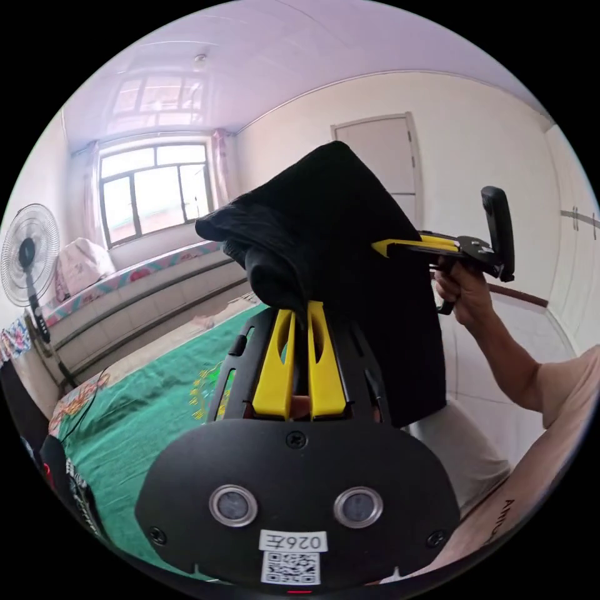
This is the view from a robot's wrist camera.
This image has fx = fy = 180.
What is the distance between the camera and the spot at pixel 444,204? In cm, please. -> Looks like 133.6 cm.
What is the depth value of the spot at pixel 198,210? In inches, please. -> Maybe 104.6 in.
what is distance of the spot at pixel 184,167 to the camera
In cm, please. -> Approximately 213.1 cm.
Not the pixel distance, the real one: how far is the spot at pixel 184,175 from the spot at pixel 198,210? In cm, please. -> 75.8 cm or so.
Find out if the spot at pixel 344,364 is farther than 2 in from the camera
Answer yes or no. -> Yes.
